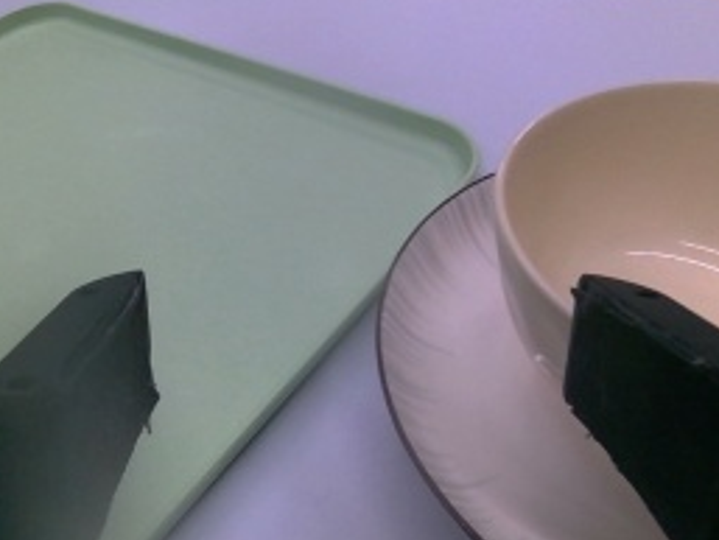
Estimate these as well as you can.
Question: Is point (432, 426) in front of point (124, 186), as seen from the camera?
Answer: yes

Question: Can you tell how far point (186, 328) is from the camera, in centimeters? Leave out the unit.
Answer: 23.0

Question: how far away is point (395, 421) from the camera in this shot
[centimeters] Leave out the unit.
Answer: 16.8

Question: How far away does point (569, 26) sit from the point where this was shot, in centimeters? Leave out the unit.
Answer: 38.0

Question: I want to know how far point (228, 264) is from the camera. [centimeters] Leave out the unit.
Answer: 25.2

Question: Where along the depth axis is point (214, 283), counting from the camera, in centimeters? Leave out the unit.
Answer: 24.5

